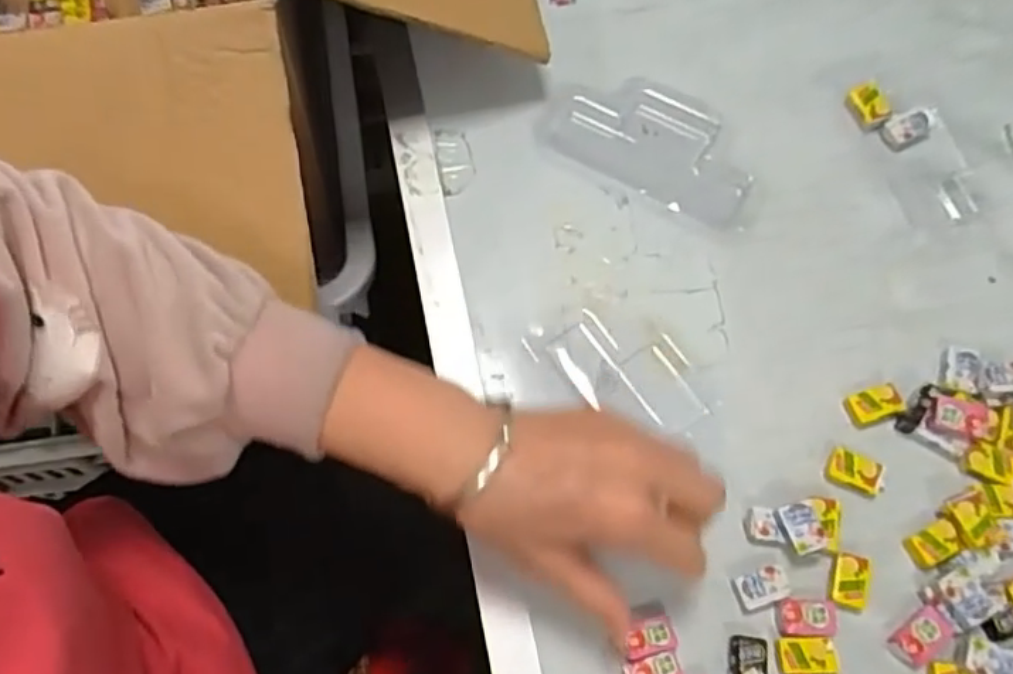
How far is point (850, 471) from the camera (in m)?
0.407
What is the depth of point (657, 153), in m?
0.478
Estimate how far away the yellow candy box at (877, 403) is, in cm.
42.0
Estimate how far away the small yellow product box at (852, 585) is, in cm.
39.5
